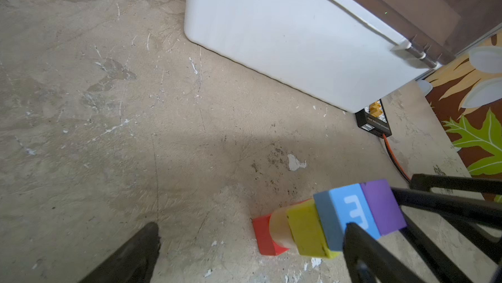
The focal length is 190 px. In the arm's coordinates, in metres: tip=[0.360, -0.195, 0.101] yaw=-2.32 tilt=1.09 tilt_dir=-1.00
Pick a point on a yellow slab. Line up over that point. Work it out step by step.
Yellow slab: pixel (305, 230)
Spot straight below the gripper: (205, 245)
Error right in the image ≈ 0.045 m
Error up in the image ≈ 0.005 m
Image right, in the arm's axes = (cos(yaw), sin(yaw)) = (cos(-2.32), sin(-2.32)) = (-0.681, -0.732)
Image up, in the arm's axes = (-sin(yaw), cos(yaw)) = (0.732, -0.681)
Move = error right * image right + error up * image up = 0.045 * (-0.681, -0.732) + 0.005 * (0.732, -0.681) = (-0.027, -0.036) m
New position = tip + move = (0.360, -0.195) + (-0.027, -0.036) = (0.333, -0.231) m
Length of the move = sqrt((-0.027)^2 + (-0.036)^2) = 0.045 m
Already lined up (within 0.02 m)? 0.045 >= 0.02, so no
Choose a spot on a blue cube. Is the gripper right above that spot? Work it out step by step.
Blue cube: pixel (348, 208)
Spot straight below the gripper: (205, 245)
Error right in the image ≈ 0.055 m
Error up in the image ≈ 0.013 m
Image right, in the arm's axes = (cos(yaw), sin(yaw)) = (cos(-2.32), sin(-2.32)) = (-0.681, -0.732)
Image up, in the arm's axes = (-sin(yaw), cos(yaw)) = (0.732, -0.681)
Move = error right * image right + error up * image up = 0.055 * (-0.681, -0.732) + 0.013 * (0.732, -0.681) = (-0.028, -0.049) m
New position = tip + move = (0.360, -0.195) + (-0.028, -0.049) = (0.332, -0.244) m
Length of the move = sqrt((-0.028)^2 + (-0.049)^2) = 0.056 m
Lined up (within 0.02 m)? 0.056 >= 0.02, so no
